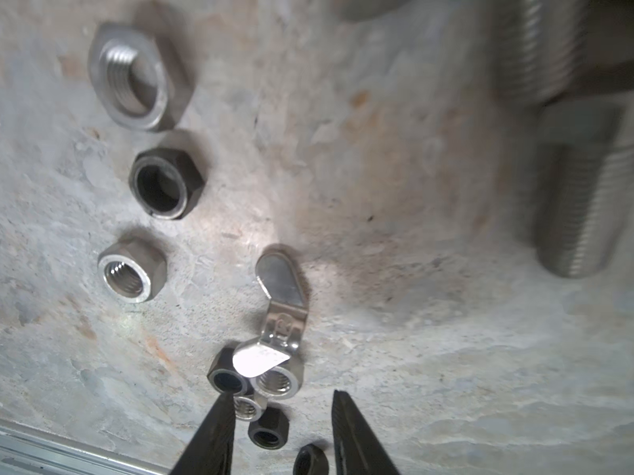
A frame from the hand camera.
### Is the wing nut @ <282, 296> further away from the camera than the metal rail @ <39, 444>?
no

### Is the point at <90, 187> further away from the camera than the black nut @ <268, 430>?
no

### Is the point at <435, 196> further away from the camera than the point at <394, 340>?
no

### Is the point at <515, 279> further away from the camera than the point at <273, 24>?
yes

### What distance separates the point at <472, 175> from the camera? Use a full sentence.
The distance between the lens and the point at <472, 175> is 91 mm.

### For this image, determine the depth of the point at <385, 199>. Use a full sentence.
In camera coordinates, the point at <385, 199> has a depth of 95 mm.

